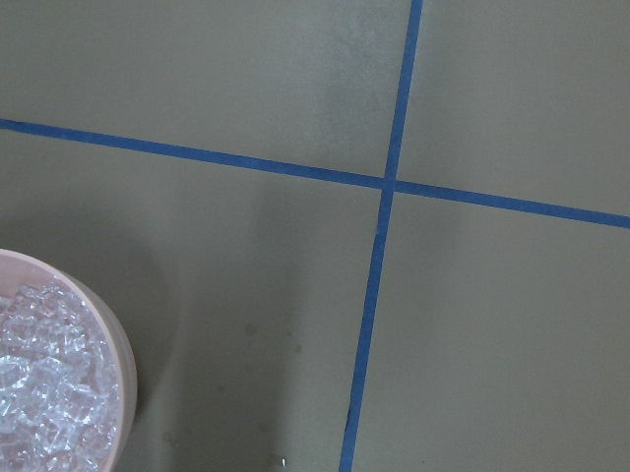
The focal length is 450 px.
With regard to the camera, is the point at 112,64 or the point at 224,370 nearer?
the point at 224,370

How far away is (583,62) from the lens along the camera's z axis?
1.319 feet

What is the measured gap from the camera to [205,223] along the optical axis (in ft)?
1.28

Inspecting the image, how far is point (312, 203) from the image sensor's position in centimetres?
39.0

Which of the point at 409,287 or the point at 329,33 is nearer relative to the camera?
the point at 409,287

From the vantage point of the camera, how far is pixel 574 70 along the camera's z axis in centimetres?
40.1

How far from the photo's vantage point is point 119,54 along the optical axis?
0.41 m

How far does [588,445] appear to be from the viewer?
1.187ft

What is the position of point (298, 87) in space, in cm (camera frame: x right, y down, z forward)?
(-1.6, -13.1, 40.4)

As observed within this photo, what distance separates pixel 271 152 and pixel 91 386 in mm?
231

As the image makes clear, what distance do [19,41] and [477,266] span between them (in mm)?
457

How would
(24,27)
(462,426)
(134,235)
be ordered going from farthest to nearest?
1. (24,27)
2. (134,235)
3. (462,426)

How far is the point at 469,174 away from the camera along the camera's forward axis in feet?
1.28

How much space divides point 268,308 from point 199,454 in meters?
0.13

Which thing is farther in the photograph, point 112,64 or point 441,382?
point 112,64

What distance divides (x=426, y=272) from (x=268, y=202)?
0.15 meters

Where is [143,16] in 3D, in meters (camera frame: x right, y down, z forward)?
(-0.158, -0.200, 0.415)

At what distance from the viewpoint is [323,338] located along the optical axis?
37.6cm

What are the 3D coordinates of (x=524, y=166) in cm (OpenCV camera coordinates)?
(17.9, -5.8, 39.1)

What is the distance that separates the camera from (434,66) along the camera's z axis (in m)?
0.40

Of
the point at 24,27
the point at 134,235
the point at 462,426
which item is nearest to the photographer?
the point at 462,426

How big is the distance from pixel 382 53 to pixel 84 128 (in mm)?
273

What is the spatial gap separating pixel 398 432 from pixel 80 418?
241mm
